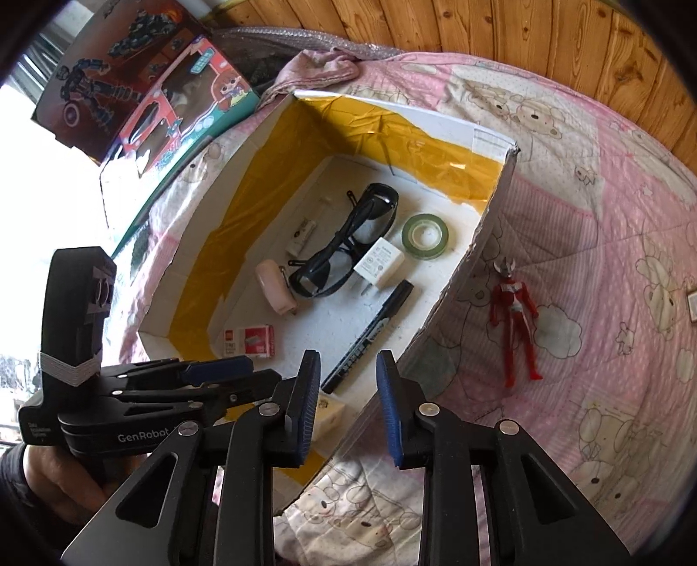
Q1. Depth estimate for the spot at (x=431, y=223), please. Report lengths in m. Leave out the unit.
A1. 0.259

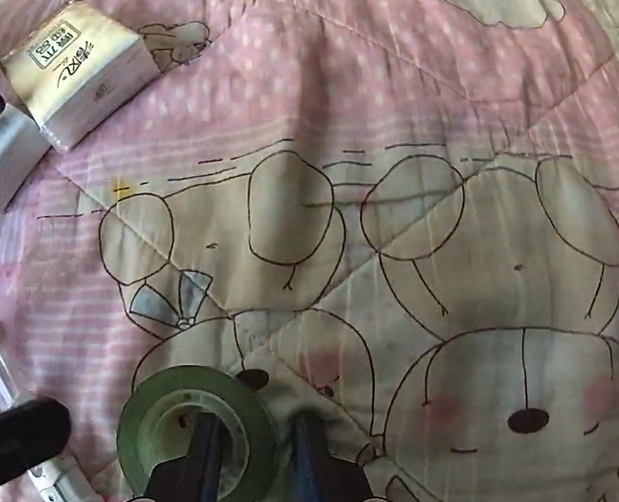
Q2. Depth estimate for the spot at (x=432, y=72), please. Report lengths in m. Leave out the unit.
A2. 0.153

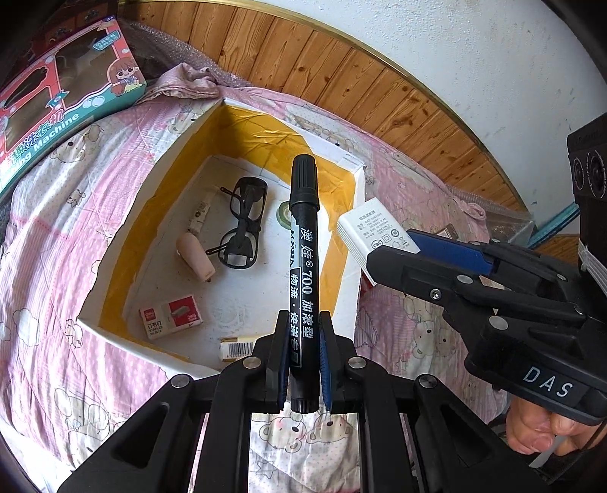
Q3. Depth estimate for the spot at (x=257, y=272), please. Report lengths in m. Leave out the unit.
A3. 0.309

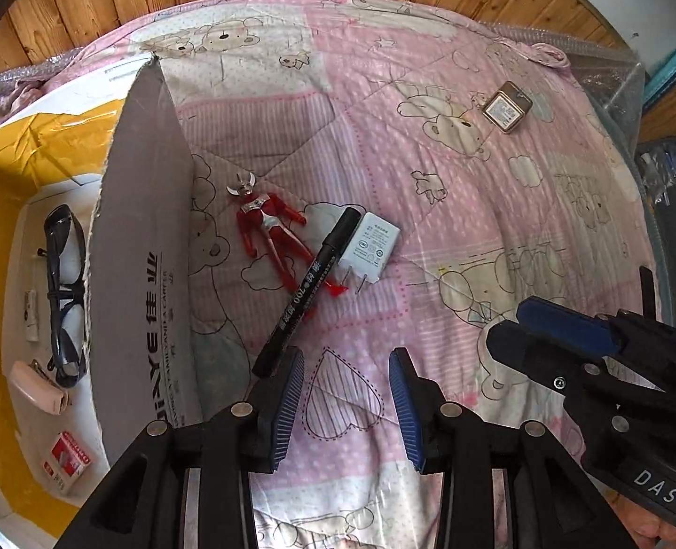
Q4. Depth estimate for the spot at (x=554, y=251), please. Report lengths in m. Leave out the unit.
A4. 0.266

